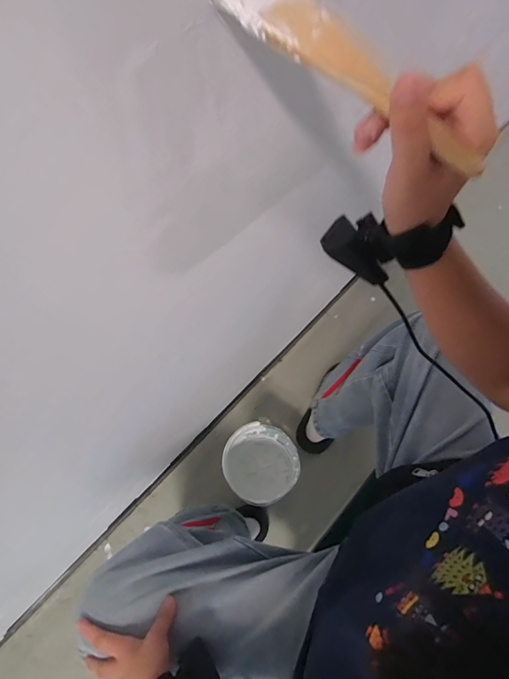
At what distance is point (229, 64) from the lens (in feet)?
0.917

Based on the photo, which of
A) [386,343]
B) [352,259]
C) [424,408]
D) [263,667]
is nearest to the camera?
[352,259]

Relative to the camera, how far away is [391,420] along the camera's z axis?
2.055ft

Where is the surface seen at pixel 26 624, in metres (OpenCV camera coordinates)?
(-0.488, 0.610, 0.783)

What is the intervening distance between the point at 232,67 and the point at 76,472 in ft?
3.707

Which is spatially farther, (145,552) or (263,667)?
(145,552)

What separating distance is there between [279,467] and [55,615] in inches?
23.93

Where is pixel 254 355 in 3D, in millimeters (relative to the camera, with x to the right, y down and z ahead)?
(-1, 46, 1033)

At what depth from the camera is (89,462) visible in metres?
1.135

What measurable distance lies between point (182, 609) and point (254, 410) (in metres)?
0.598

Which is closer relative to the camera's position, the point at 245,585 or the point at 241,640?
the point at 241,640

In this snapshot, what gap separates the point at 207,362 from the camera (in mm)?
1006

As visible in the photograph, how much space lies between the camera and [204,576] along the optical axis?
0.483 m

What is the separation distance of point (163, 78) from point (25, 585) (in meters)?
1.036

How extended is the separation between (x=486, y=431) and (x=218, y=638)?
1.455 feet

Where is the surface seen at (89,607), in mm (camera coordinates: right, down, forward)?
(-200, 326, 444)

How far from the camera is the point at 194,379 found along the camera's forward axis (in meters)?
0.993

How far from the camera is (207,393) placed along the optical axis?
3.260 feet

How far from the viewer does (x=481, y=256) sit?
62.10 inches

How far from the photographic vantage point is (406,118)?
0.686ft

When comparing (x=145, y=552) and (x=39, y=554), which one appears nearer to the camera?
(x=145, y=552)

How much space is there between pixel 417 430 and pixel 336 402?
241 mm

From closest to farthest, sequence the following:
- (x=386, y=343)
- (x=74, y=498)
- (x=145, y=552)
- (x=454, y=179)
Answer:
1. (x=454, y=179)
2. (x=145, y=552)
3. (x=386, y=343)
4. (x=74, y=498)
